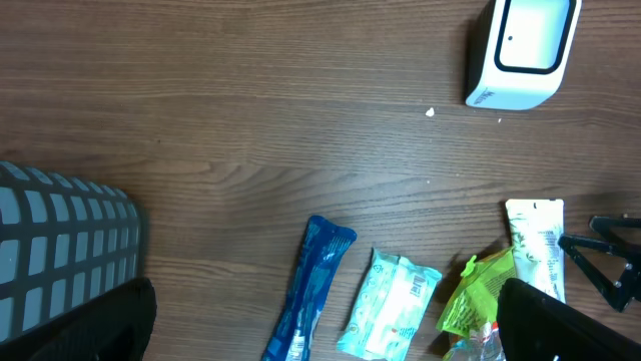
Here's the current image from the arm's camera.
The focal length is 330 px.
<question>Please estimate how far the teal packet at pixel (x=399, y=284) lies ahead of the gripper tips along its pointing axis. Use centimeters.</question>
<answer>approx. 21.4 cm</answer>
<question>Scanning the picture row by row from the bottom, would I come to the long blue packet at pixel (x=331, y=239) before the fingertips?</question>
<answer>no</answer>
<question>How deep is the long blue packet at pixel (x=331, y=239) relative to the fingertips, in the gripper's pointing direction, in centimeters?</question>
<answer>approx. 23.9 cm</answer>
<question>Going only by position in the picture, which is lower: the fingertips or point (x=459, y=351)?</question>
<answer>point (x=459, y=351)</answer>
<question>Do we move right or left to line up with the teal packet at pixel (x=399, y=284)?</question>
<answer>right</answer>
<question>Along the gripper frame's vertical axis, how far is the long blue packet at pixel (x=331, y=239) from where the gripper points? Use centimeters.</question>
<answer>down by 15.3 cm</answer>
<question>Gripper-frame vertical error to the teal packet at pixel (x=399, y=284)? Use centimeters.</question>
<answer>down by 19.9 cm</answer>
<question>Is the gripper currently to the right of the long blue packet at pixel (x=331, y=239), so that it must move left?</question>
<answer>no</answer>
